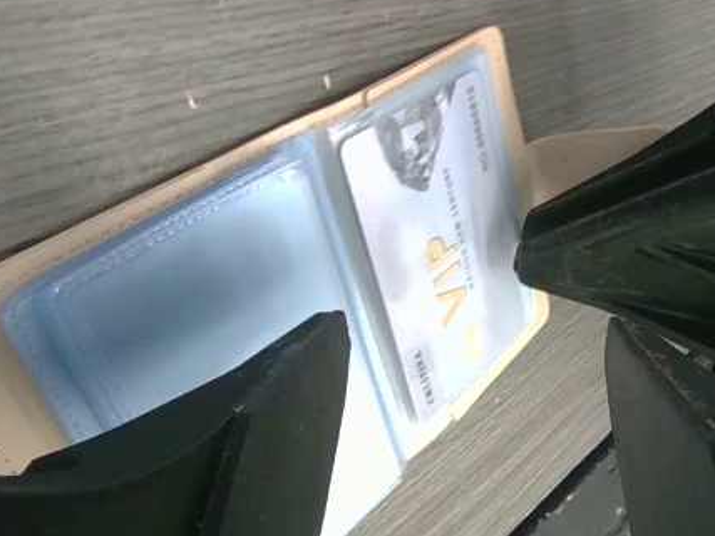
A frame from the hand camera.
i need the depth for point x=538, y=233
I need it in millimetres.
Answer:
206 millimetres
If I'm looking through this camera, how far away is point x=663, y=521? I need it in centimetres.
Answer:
9.6 centimetres
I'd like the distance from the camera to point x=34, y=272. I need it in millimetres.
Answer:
138 millimetres
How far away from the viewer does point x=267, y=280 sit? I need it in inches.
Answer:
6.5 inches
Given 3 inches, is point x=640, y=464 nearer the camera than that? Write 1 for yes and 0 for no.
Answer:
0
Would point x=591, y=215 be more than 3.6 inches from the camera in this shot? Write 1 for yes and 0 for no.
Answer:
1
